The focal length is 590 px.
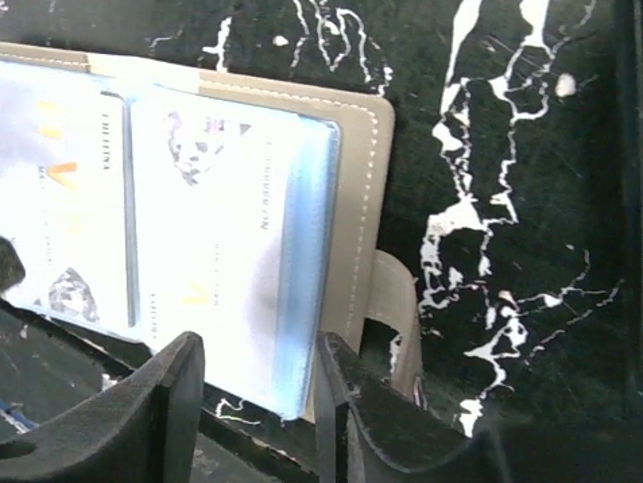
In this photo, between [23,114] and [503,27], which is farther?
[23,114]

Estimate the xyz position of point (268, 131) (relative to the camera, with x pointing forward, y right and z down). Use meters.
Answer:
(0.156, -0.014, -0.029)

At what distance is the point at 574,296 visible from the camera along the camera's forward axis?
147mm

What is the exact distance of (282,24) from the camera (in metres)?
0.158

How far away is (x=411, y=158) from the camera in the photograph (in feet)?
0.505

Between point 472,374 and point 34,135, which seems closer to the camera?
point 472,374

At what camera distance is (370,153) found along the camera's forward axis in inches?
6.09

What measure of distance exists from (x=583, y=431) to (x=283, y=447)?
18.8cm

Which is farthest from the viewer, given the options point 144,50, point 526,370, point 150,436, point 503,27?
point 144,50

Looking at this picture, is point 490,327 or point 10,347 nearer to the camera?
point 490,327

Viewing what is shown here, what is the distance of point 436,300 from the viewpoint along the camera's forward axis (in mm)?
164

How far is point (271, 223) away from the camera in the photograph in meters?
0.165

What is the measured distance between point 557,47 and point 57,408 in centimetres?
26.1

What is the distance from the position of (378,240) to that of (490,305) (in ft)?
0.114

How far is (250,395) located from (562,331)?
9.8cm

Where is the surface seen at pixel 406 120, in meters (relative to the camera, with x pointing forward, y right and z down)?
(0.151, 0.021, -0.030)

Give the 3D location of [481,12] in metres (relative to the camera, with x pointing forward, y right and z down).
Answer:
(0.136, 0.036, -0.051)

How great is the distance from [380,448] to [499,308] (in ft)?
0.306

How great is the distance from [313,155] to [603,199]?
70 mm

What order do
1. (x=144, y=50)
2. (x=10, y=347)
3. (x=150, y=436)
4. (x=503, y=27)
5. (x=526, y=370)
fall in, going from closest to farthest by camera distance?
1. (x=150, y=436)
2. (x=503, y=27)
3. (x=526, y=370)
4. (x=144, y=50)
5. (x=10, y=347)

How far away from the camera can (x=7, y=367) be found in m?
0.283

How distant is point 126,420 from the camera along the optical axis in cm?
8.4

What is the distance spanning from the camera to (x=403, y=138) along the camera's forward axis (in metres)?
0.153
